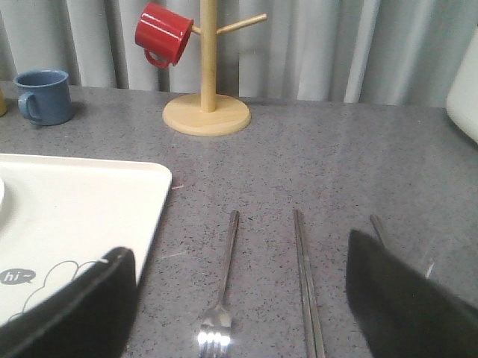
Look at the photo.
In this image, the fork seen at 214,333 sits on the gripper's left.
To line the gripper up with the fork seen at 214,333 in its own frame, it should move 0.9in to the left and 6.2in down.
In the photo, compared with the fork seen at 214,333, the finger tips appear higher.
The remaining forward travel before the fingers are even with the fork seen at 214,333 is 5.3in.
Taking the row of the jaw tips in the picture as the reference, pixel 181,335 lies below it.
